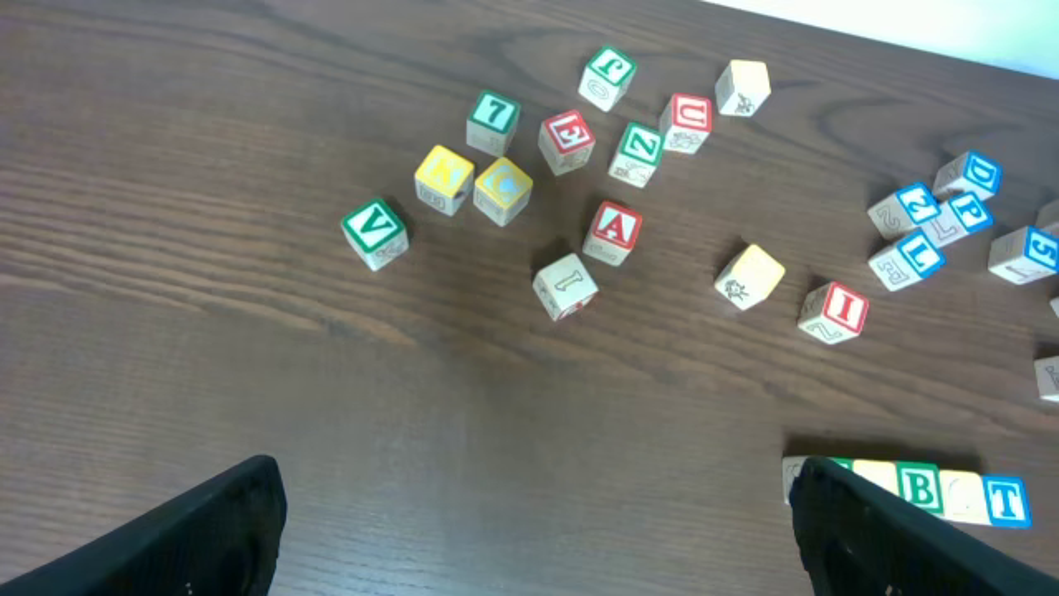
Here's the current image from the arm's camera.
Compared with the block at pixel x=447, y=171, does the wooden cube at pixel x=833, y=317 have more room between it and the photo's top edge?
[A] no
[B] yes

[B] yes

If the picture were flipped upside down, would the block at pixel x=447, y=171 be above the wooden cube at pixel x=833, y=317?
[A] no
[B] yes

[A] no

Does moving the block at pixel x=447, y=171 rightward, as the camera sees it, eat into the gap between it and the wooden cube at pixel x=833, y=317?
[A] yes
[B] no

[A] yes

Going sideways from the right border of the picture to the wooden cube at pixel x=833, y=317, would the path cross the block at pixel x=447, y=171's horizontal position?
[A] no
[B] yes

[A] no

